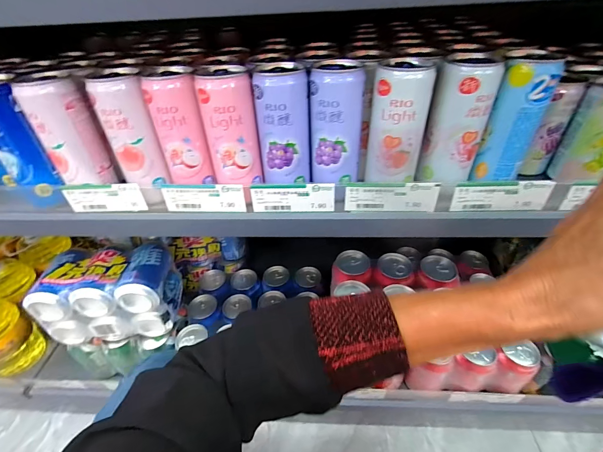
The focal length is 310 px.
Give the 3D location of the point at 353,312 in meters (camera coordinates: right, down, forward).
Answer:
(0.034, 0.056, 0.201)

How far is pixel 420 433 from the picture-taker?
2.057 feet

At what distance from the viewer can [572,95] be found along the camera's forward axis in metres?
0.342

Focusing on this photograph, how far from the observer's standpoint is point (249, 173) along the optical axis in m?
0.352

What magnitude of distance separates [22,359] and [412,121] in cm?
81.0

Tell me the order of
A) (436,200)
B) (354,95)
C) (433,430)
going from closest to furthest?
(354,95), (436,200), (433,430)

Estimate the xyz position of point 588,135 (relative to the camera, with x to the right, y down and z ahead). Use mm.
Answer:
(317, -100, 340)

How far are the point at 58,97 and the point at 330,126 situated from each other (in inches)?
10.95

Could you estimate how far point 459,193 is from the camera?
1.107 ft

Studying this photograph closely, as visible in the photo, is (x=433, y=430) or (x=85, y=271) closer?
(x=85, y=271)

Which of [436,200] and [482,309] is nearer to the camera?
[482,309]

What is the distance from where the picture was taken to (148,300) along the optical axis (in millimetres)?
472

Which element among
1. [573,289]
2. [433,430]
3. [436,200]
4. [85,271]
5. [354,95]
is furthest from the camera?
[433,430]

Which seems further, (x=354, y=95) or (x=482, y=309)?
(x=354, y=95)

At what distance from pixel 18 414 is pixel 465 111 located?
1.013 metres

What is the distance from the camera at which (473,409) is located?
0.538 metres

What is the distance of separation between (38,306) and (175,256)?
22.0cm

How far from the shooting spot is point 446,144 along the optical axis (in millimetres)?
334

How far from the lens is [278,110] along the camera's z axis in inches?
12.02

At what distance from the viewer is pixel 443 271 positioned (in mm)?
472

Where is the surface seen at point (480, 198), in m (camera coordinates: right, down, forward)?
(0.197, -0.030, 0.339)

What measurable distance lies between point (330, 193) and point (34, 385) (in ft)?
2.229

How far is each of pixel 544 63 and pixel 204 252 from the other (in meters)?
0.580
